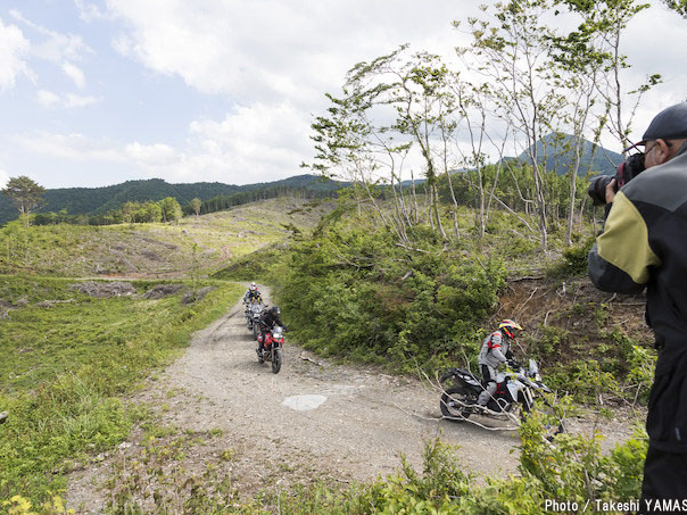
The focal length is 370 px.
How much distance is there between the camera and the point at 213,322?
1996 centimetres

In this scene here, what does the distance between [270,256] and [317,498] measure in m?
46.1

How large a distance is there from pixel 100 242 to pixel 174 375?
65.5 m

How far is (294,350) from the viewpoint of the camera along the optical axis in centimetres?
1305

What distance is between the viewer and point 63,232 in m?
60.8

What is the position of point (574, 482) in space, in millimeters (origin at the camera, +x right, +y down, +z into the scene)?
(1571, 1531, 2561)

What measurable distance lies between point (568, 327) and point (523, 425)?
21.7 ft

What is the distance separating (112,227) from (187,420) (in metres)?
82.8

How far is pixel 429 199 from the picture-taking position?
15946 millimetres

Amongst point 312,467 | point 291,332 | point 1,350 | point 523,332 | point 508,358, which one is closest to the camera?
point 312,467

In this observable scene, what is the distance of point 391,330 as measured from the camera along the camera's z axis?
1081 cm

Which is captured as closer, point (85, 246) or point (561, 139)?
point (561, 139)

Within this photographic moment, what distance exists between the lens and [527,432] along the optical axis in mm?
2914

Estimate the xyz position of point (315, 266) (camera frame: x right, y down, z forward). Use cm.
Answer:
(-121, 39, 1596)

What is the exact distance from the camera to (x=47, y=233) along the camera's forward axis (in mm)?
58691

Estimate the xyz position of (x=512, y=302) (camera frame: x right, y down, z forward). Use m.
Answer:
(4.38, 1.18, 9.74)

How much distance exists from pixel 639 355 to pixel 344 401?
19.1 ft

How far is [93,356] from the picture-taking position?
16.4 m

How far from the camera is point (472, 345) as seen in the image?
890cm

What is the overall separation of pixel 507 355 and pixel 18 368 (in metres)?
22.8

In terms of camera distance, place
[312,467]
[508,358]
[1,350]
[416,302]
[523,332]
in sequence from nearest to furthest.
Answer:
[312,467], [508,358], [523,332], [416,302], [1,350]

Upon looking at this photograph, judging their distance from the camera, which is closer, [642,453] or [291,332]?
[642,453]

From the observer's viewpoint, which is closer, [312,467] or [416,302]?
[312,467]
